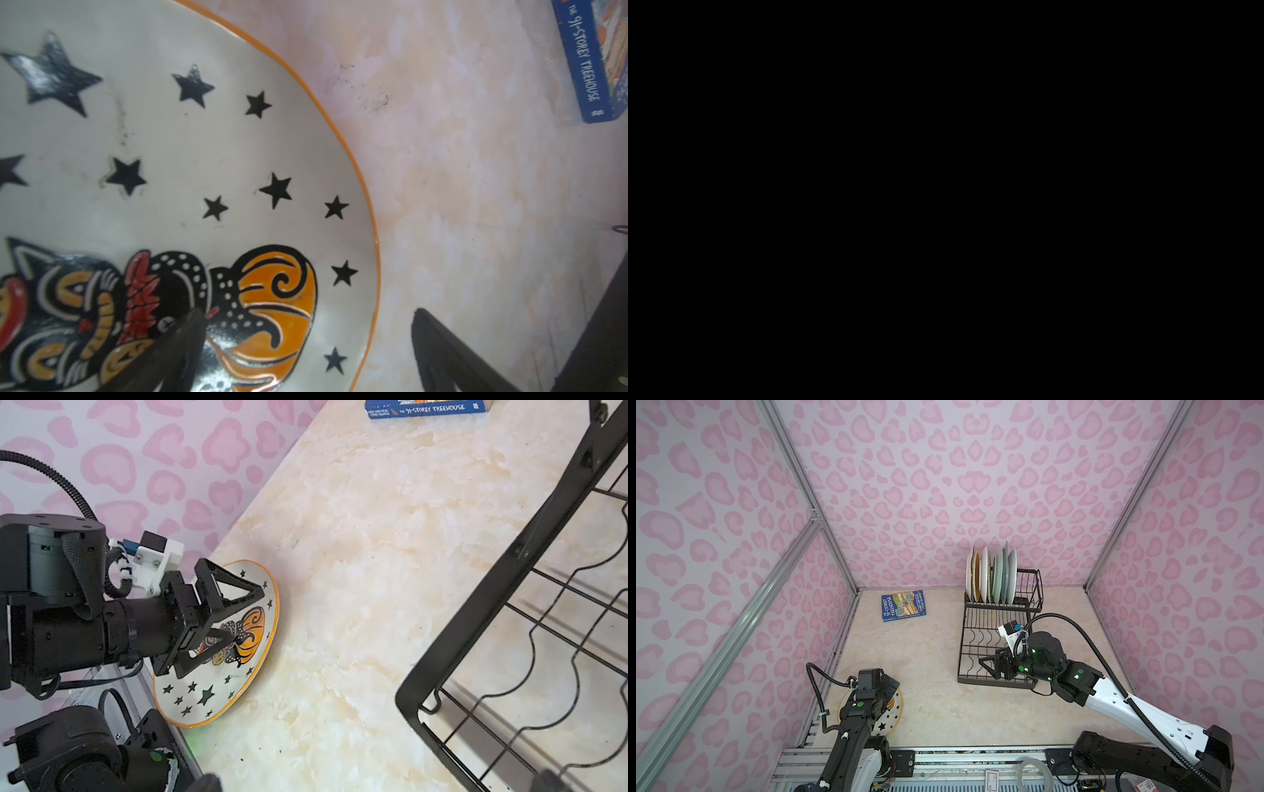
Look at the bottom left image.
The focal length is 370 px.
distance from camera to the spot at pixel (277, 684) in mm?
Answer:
446
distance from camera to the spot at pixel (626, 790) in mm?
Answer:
217
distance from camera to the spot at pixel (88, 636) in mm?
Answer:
354
